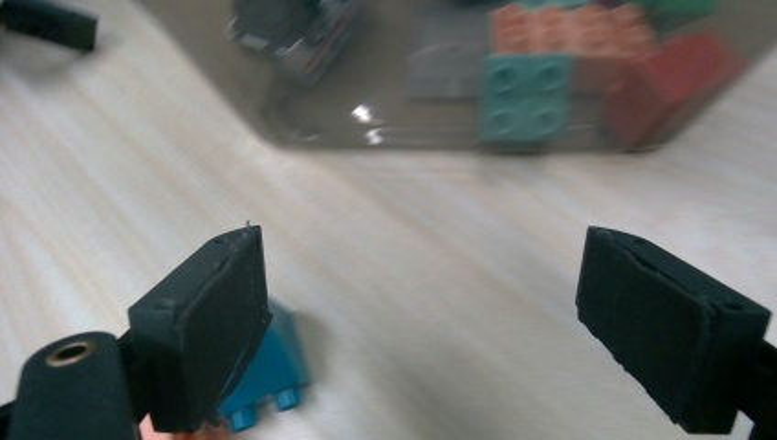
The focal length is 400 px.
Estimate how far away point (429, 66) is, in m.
0.20
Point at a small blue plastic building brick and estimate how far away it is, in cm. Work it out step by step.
Position in the image: (526, 77)
Endpoints: (525, 55), (525, 140)
Apparent span = 140 - 55 = 85 px
Physical span: about 3.1 cm
Depth = focal length * physical span / apparent span = 400 * 3.1 / 85 = 14.6 cm
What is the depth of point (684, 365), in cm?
6.5
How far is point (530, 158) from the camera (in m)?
0.17
